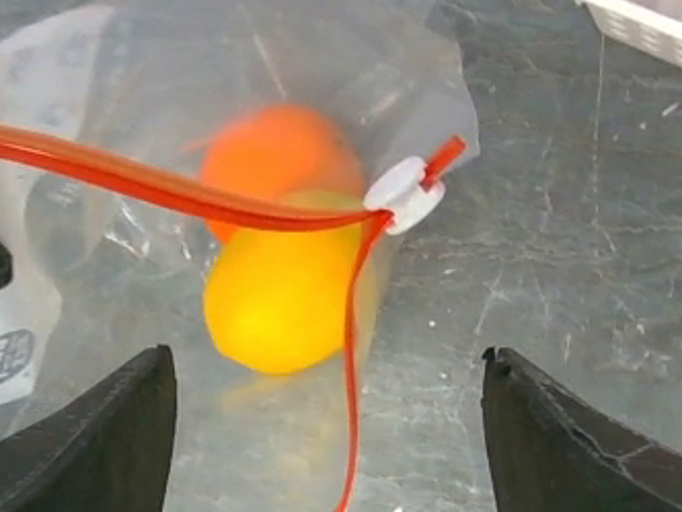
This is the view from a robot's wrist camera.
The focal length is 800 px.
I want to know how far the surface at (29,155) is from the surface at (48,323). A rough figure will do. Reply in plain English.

Going straight from the surface at (29,155) to the surface at (48,323) covers 10 cm.

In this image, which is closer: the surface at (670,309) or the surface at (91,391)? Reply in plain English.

From the camera's viewpoint, the closer of the surface at (670,309) and the surface at (91,391) is the surface at (91,391).

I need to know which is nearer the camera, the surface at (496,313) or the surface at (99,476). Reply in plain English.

The nearer to the camera, of the surface at (496,313) and the surface at (99,476), is the surface at (99,476).

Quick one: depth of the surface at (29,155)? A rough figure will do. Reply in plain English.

By my estimate, the surface at (29,155) is 17 cm from the camera.

